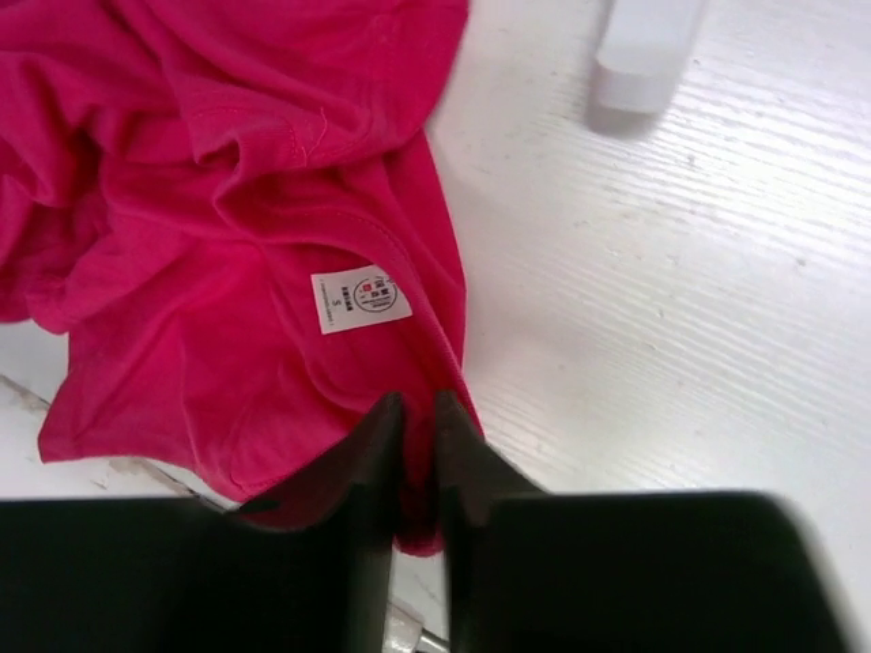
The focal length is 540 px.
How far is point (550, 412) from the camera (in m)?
0.238
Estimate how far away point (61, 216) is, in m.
0.277
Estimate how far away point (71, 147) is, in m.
0.257
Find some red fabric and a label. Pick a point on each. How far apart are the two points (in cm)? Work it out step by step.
Red fabric: pixel (207, 155), depth: about 23.4 cm
Label: pixel (358, 298), depth: about 21.9 cm
Offset across the image: about 9.4 cm
Depth offset = 23.4 - 21.9 = 1.5 cm
Distance = sqrt(offset across the image^2 + depth offset^2) = sqrt(9.4^2 + 1.5^2) = 9.5 cm
